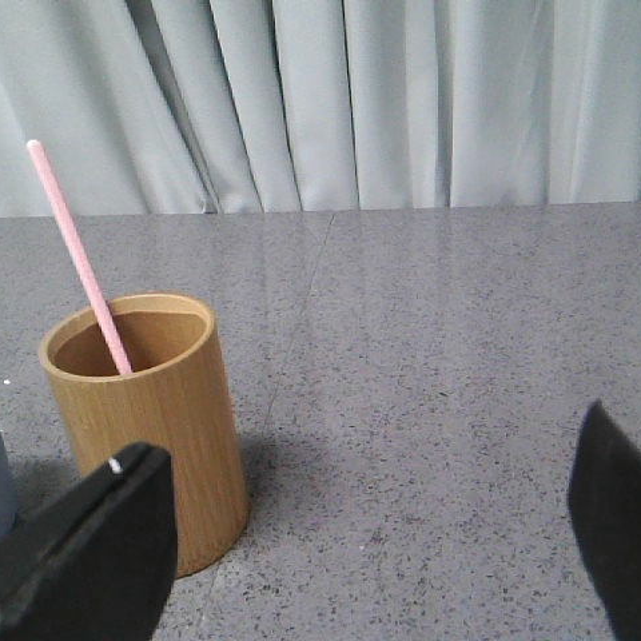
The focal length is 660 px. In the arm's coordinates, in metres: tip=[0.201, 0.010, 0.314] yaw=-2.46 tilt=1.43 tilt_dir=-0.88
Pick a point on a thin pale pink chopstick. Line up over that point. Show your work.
Thin pale pink chopstick: at (78, 254)
Spot straight below the gripper: below the picture
Offset right in the picture: about -0.153 m
Offset up in the picture: about 0.227 m
Picture right, in the arm's axes = (cos(yaw), sin(yaw)) = (cos(-2.46), sin(-2.46)) = (-0.777, -0.630)
Picture up, in the arm's axes = (-sin(yaw), cos(yaw)) = (0.630, -0.777)
Move = offset right * picture right + offset up * picture up = -0.153 * (-0.777, -0.630) + 0.227 * (0.630, -0.777) = (0.262, -0.080) m
Goal = tip + move = (0.201, 0.010) + (0.262, -0.080) = (0.463, -0.070) m
Length of the move = sqrt(0.262^2 + (-0.080)^2) = 0.274 m
Lined up before the move (within 0.02 m)? 0.274 >= 0.02, so no
